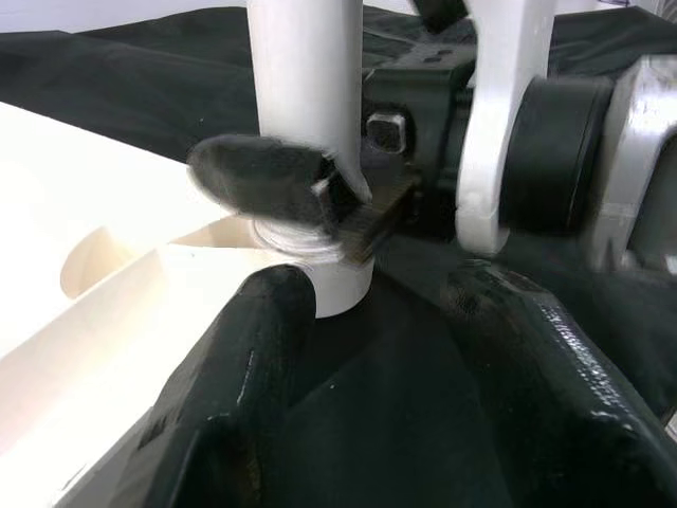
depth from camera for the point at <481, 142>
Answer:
Around 10.3 cm
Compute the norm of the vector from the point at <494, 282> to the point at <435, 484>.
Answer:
Around 8.9 cm
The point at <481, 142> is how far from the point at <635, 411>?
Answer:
Around 6.7 cm
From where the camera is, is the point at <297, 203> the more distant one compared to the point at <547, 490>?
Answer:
Yes
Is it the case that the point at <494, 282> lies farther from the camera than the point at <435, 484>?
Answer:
No
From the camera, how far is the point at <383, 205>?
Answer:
Around 11.4 cm
